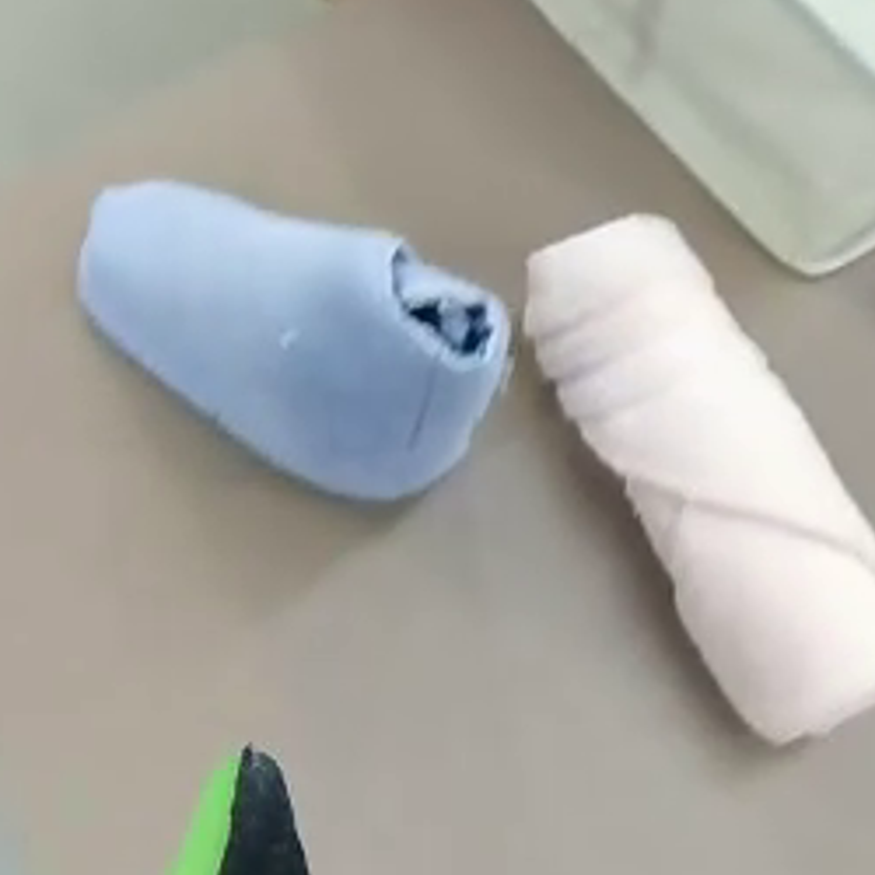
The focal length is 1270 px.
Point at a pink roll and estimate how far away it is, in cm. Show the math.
Pixel: (792, 589)
Endpoints: (579, 237), (859, 713)
Apparent size = sqrt((859 - 579)^2 + (713 - 237)^2) = 552 px
True size: about 21.6 cm
Depth = focal length * true size / apparent size = 1270 * 21.6 / 552 = 49.7 cm
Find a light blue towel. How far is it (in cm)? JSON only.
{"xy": [334, 351], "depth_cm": 39.5}
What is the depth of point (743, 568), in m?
0.468
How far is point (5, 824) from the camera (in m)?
1.229
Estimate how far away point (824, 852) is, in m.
0.497
